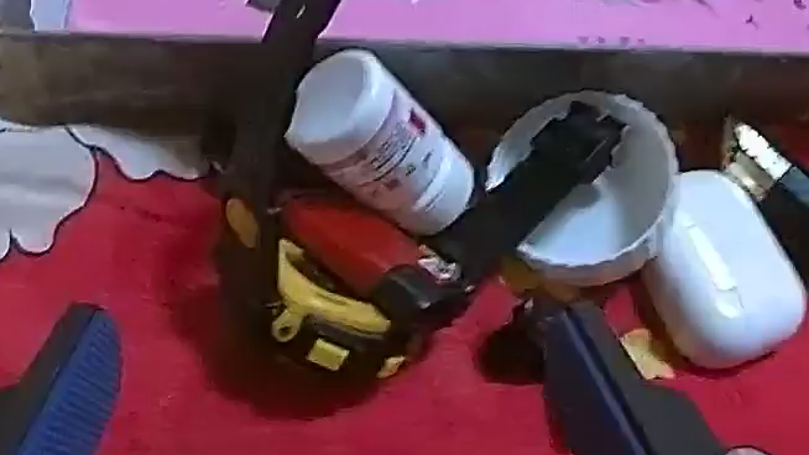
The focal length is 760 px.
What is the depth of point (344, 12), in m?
0.223
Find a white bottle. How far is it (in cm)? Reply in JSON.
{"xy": [363, 130], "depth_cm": 16.2}
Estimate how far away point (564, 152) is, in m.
0.187
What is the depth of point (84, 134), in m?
0.183
